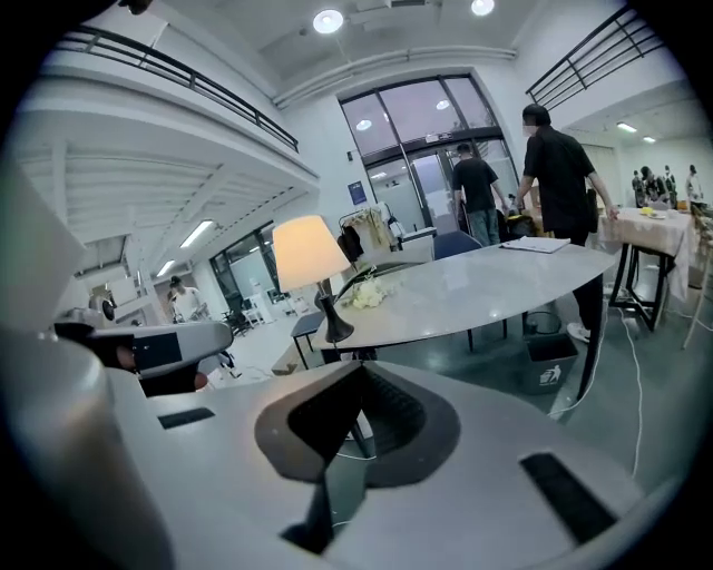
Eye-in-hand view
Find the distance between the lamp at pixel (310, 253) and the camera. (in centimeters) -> 40.8cm
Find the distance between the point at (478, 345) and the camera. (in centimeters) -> 109.3cm
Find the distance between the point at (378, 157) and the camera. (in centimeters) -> 322.5cm
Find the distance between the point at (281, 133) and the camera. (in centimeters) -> 257.4cm
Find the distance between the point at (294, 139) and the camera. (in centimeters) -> 300.4cm
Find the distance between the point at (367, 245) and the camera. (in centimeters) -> 356.1cm
